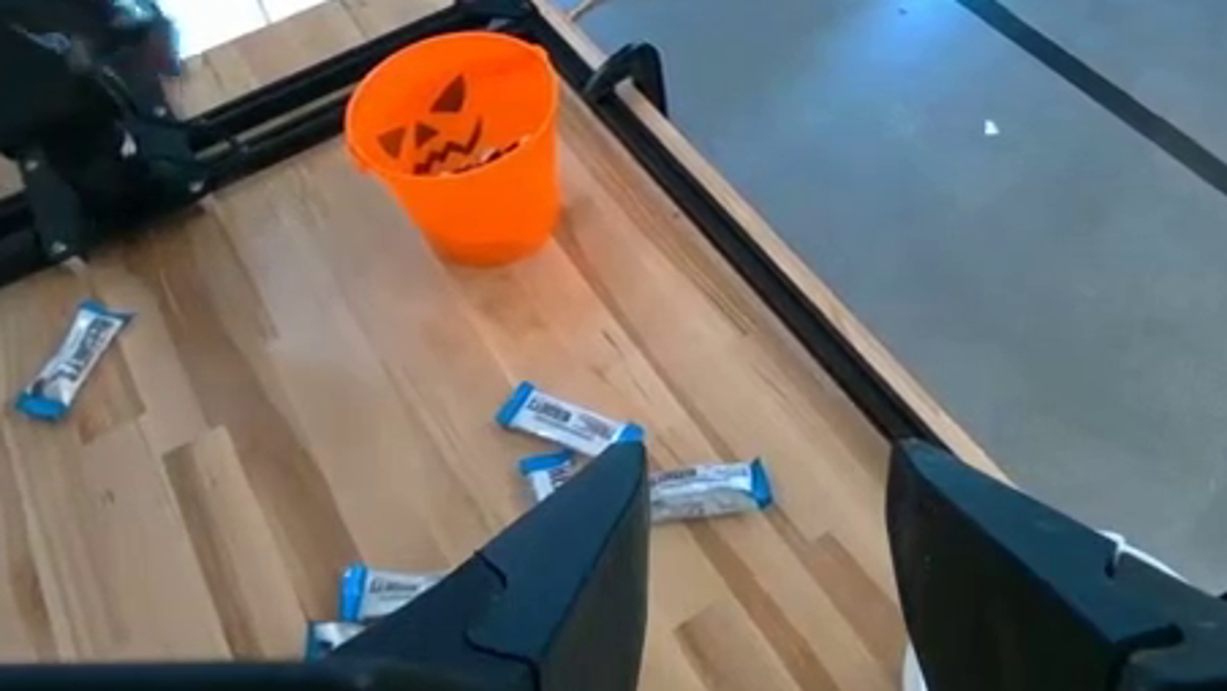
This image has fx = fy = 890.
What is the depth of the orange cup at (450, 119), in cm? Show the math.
True span ~ 16.6 cm
Endpoints: (448, 36), (454, 259)
Apparent span = sqrt((454 - 448)**2 + (259 - 36)**2) = 223 px
Distance = focal length * true span / apparent span = 890 * 16.6 / 223 = 66.3 cm
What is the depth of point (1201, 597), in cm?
6.6
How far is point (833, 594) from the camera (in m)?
0.525
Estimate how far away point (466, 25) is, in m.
0.809
